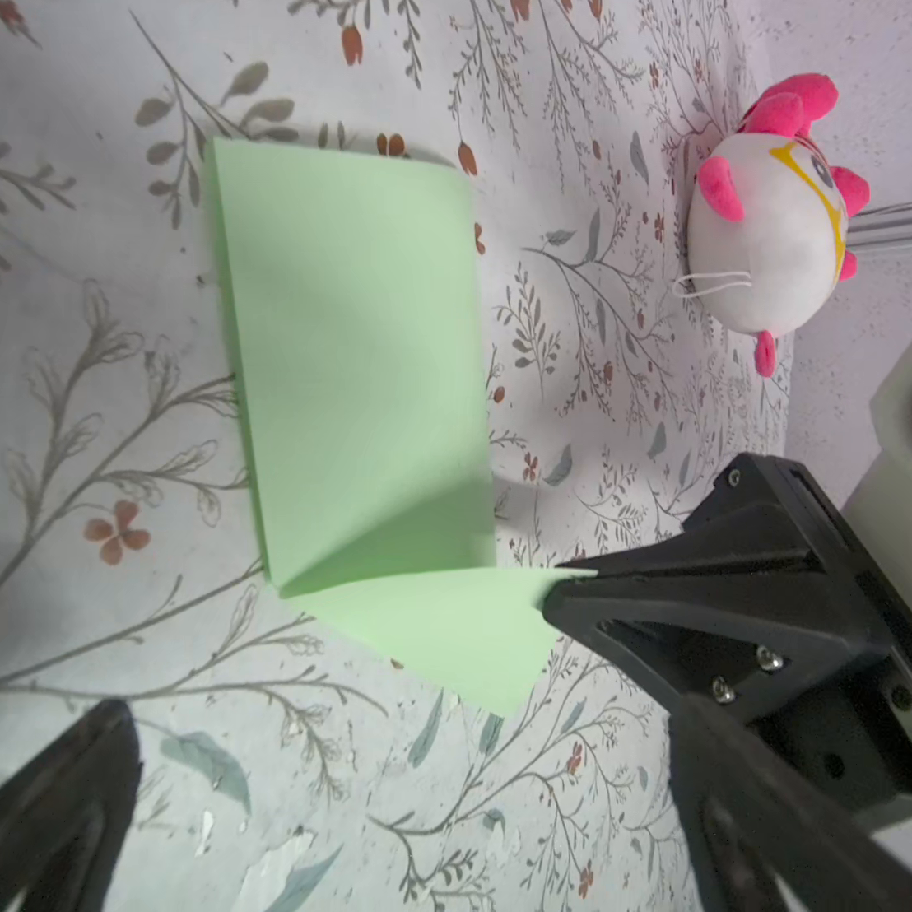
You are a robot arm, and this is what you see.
What's the left-right separation from the fingertips to the sheet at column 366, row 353? No need to be exact. Answer in a sentence. -> The left-right offset of the sheet with respect to the end effector is 1 cm to the left.
What advance is still needed to bring the fingertips level with the sheet? No need to be exact. Answer in a sentence. -> The fingertips would come level with the sheet after a forward move of 9 cm.
